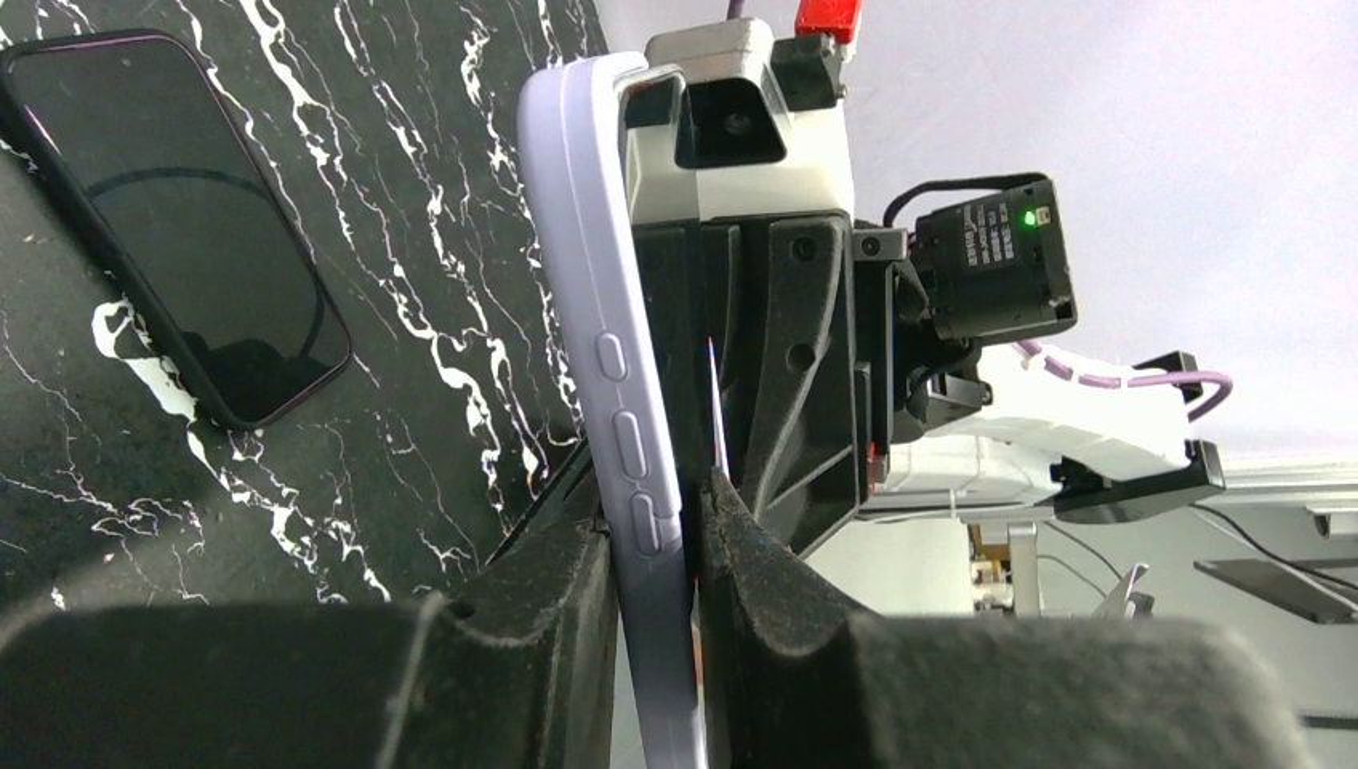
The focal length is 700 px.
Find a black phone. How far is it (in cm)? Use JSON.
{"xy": [116, 116], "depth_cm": 24.8}
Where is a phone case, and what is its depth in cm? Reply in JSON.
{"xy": [77, 212], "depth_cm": 23.8}
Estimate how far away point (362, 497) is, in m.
0.342
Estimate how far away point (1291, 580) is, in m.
0.600
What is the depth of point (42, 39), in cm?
24.0
